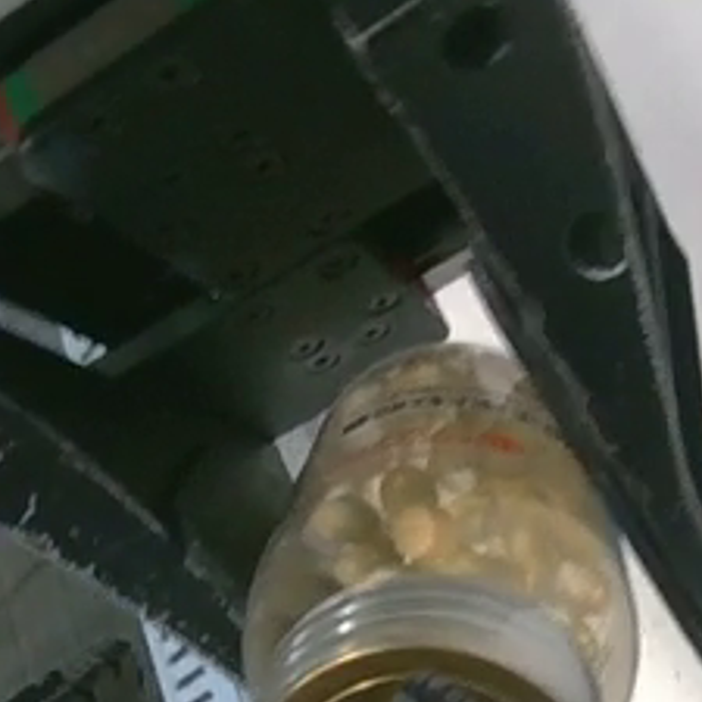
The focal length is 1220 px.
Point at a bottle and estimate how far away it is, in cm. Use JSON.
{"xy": [438, 641], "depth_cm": 11.8}
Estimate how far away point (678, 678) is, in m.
0.381
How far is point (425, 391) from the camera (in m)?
0.174
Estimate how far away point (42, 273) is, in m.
0.162
